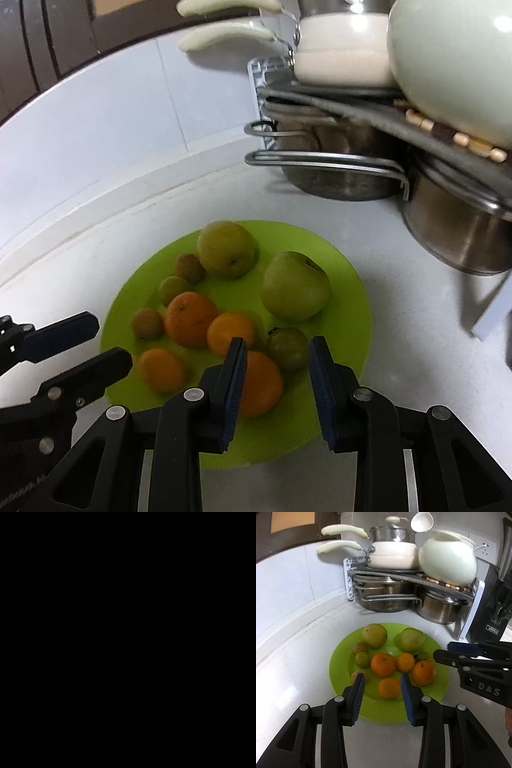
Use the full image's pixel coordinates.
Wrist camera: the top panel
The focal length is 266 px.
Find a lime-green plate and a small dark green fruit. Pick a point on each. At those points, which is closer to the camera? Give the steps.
Lime-green plate: pixel (343, 278), depth ≈ 20.2 cm
Small dark green fruit: pixel (287, 348), depth ≈ 16.1 cm
Comparison: 16.1 < 20.2
Answer: small dark green fruit
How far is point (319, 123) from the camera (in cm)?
22.9
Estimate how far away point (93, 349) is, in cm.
20.5
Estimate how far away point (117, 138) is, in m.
0.310
